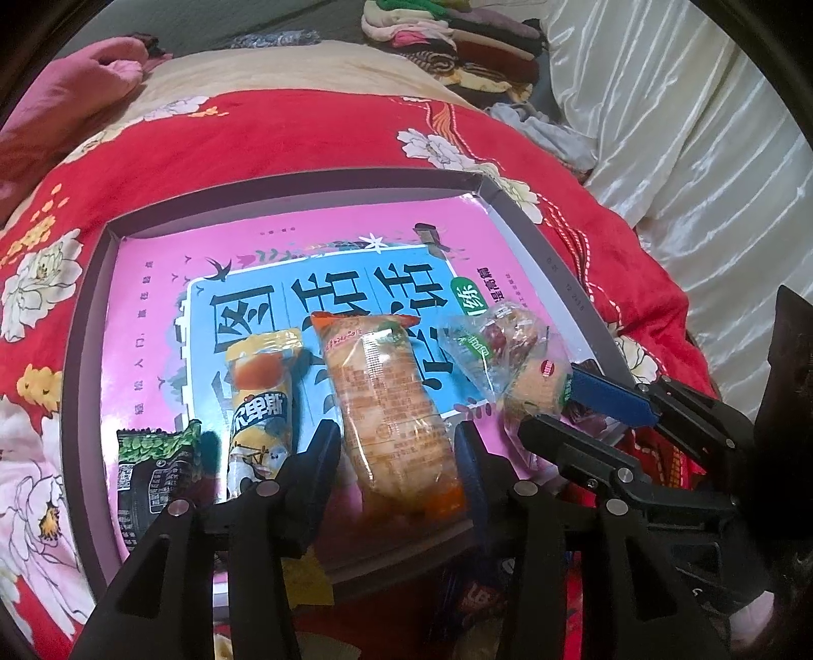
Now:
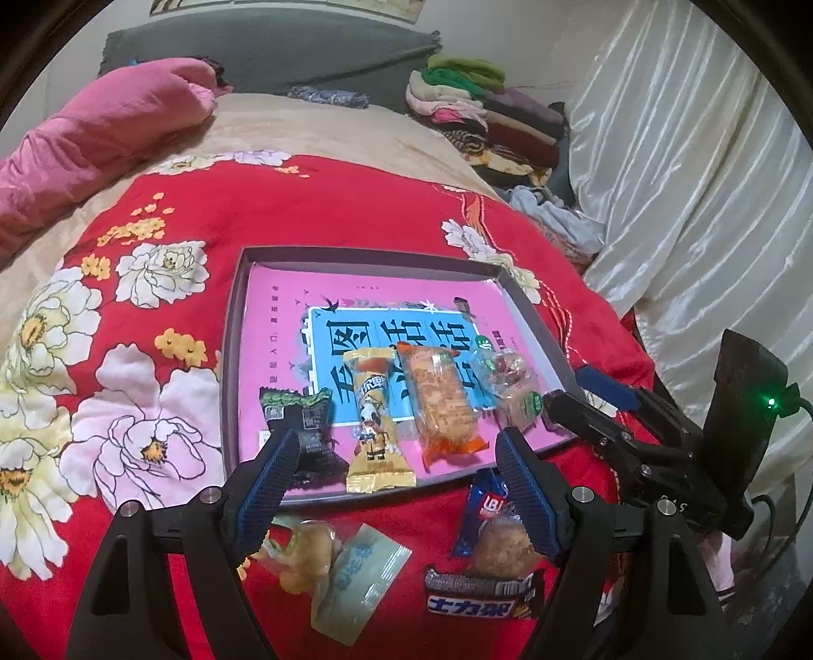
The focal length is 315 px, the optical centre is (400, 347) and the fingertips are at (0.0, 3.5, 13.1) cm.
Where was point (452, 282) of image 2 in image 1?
[411, 202]
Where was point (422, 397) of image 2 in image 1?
[348, 421]
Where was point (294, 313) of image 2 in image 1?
[169, 296]
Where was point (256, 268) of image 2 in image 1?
[126, 244]
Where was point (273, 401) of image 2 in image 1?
[130, 452]
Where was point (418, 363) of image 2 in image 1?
[339, 354]
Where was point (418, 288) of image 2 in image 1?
[356, 218]
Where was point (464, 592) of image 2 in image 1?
out of view
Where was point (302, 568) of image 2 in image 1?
out of view
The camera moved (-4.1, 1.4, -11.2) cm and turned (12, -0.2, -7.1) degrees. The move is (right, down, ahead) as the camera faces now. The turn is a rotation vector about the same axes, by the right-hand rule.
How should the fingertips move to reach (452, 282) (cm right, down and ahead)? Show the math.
In image 1: (411, 202)
Lens distortion: small
With the camera's turn undone = (411, 202) rotated by (-12, 0.2, 7.1) degrees = (424, 278)
Disparity in x = 424 − 452 = -28 px
Pixels from centre = 424 − 400 = 24 px
Depth = (focal length × move right − pixels from centre × move ahead) ÷ disparity = (315 × (-4.1) − 24 × (-11.2)) ÷ (-28) = (-1291.5 − (-268.8)) ÷ (-28) = -1022.7 ÷ (-28) = 36.5 cm
Right of the camera ≈ 6.3 cm
Down from the camera ≈ -7.8 cm
From the fingertips = (right, down, depth) − fingertips = (6.3, -7.8, 36.5) − (0.0, 3.5, 13.1) = (6.3, -11.3, 23.4) cm
Between the fingers? no
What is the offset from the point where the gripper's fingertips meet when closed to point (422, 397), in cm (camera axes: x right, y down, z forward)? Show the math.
In image 1: (348, 421)
Lens distortion: small
With the camera's turn undone = (348, 421) rotated by (-12, 0.2, 7.1) degrees = (332, 487)
Disparity in x = 332 − 422 = -90 px
Pixels from centre = 332 − 400 = -68 px
Depth = (focal length × move right − pixels from centre × move ahead) ÷ disparity = (315 × (-4.1) − (-68) × (-11.2)) ÷ (-90) = (-1291.5 − 761.6) ÷ (-90) = -2053.1 ÷ (-90) = 22.8 cm
Right of the camera = (x − centre x) × depth ÷ focal length = (422 − 400) × 22.8 ÷ 315 = 1.6 cm
Down from the camera = (y − centre y) × depth ÷ focal length = (397 − 347) × 22.8 ÷ 315 = 3.6 cm
From the fingertips = (right, down, depth) − fingertips = (1.6, 3.6, 22.8) − (0.0, 3.5, 13.1) = (1.6, 0.1, 9.7) cm
Between the fingers? no
